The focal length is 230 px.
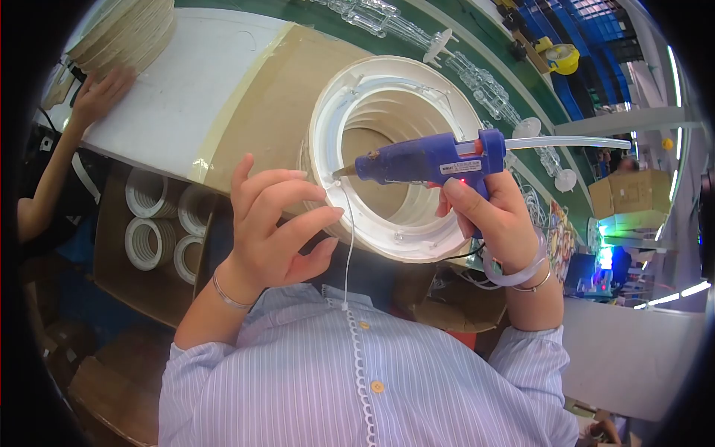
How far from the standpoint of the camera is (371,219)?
0.723 ft

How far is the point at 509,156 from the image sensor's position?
1.474ft

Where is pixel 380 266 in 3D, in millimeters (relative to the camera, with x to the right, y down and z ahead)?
(35, 105, 586)

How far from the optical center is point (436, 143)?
13.8 cm

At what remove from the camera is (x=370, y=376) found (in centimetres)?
17.7

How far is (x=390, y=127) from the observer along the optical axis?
330mm

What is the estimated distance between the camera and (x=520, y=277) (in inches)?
6.52

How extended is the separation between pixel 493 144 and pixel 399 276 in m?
0.50

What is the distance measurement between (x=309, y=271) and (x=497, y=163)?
0.16 metres

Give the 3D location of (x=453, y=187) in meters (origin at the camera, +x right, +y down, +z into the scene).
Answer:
(0.059, -0.026, 0.148)

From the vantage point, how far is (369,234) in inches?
8.61

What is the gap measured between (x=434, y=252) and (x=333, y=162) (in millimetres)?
135

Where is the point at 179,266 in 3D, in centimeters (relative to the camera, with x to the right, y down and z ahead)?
(-81.2, 17.6, 73.9)

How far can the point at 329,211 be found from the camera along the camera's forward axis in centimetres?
16.1

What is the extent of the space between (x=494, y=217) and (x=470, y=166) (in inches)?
1.58

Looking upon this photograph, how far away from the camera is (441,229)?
0.25 meters
